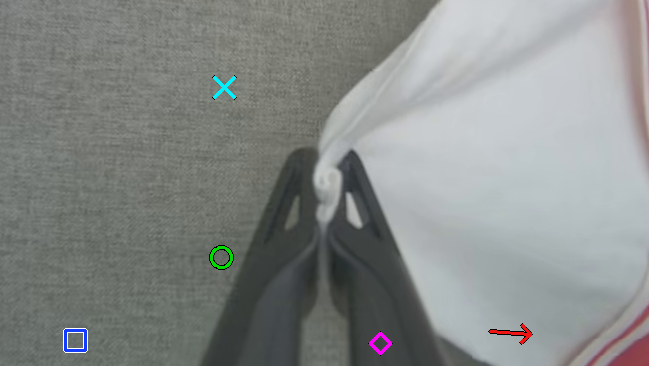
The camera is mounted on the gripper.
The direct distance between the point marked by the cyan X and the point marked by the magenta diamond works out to 11.3 centimetres.
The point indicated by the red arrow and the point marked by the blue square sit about 13.7 centimetres from each other.
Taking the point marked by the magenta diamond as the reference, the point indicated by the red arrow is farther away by 9.6 centimetres.
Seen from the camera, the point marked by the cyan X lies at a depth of 16.1 centimetres.
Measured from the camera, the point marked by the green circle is 15.9 centimetres away.
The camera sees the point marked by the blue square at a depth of 15.0 centimetres.
